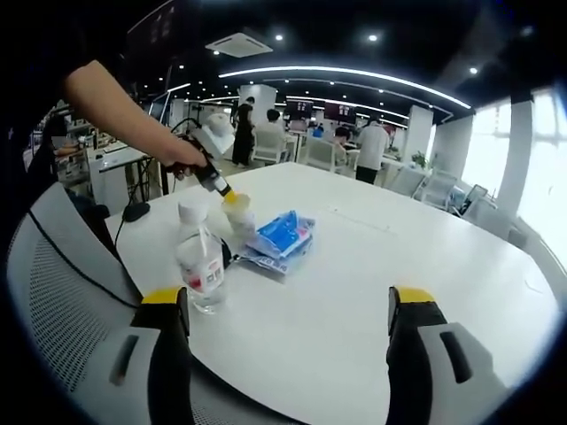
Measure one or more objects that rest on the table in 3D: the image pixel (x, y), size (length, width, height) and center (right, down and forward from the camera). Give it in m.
- clear plastic bottle: [198, 252], [0.054, 0.025, 0.169], [-0.100, 0.077, 0.209] m

